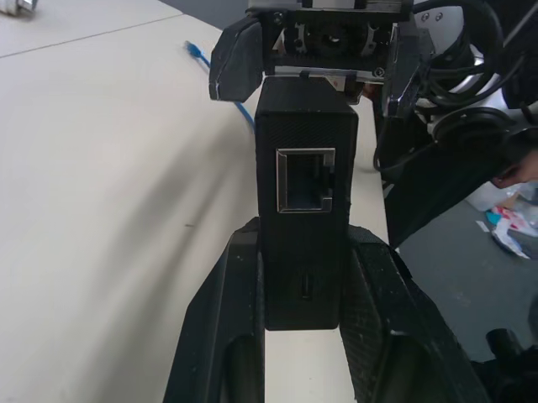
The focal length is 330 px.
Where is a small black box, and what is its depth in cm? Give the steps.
Location: (307, 123)
Edge pixels: (258, 203), (350, 203)
Apparent size = 350 - 258 = 92 px
Actual size ≈ 2.1 cm
Distance from the camera = focal length × actual size / apparent size = 330 × 2.1 / 92 = 7.5 cm
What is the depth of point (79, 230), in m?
0.19
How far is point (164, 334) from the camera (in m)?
0.16
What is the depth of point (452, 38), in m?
0.23
